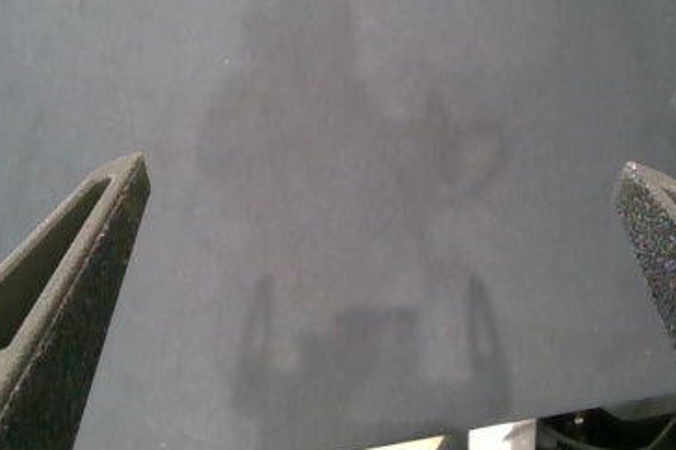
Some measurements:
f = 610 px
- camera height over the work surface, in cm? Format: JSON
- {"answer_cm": 31.4}
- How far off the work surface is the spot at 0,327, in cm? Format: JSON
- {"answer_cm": 22.9}
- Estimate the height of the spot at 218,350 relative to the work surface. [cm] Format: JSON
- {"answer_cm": 0.0}
